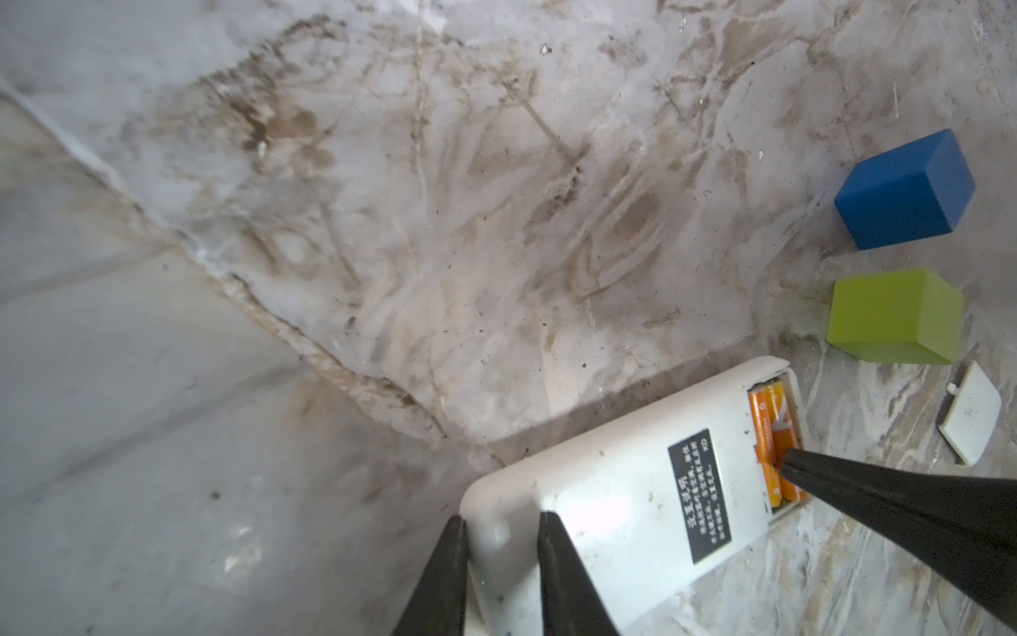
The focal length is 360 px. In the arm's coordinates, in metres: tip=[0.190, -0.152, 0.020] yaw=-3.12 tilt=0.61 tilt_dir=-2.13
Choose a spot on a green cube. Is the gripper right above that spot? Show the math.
Green cube: at (895, 312)
Going straight down, the gripper lands at: (498, 541)
Error right in the image: about 0.167 m
Error up in the image: about 0.059 m
Image right, in the arm's axes = (cos(yaw), sin(yaw)) = (cos(-3.12), sin(-3.12)) = (-1.000, -0.022)
Image up, in the arm's axes = (-sin(yaw), cos(yaw)) = (0.022, -1.000)
Move = error right * image right + error up * image up = 0.167 * (-1.000, -0.022) + 0.059 * (0.022, -1.000) = (-0.166, -0.063) m
Target = tip + move = (0.190, -0.152) + (-0.166, -0.063) = (0.024, -0.215) m
Length of the move = sqrt((-0.166)^2 + (-0.063)^2) = 0.178 m
Lined up (within 0.02 m)? 0.178 >= 0.02, so no
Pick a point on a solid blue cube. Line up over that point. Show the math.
Solid blue cube: at (902, 200)
Going straight down, the gripper lands at: (498, 541)
Error right in the image: about 0.177 m
Error up in the image: about 0.104 m
Image right, in the arm's axes = (cos(yaw), sin(yaw)) = (cos(-3.12), sin(-3.12)) = (-1.000, -0.022)
Image up, in the arm's axes = (-sin(yaw), cos(yaw)) = (0.022, -1.000)
Move = error right * image right + error up * image up = 0.177 * (-1.000, -0.022) + 0.104 * (0.022, -1.000) = (-0.175, -0.108) m
Target = tip + move = (0.190, -0.152) + (-0.175, -0.108) = (0.015, -0.260) m
Length of the move = sqrt((-0.175)^2 + (-0.108)^2) = 0.206 m
Lined up before the move (within 0.02 m)? 0.206 >= 0.02, so no
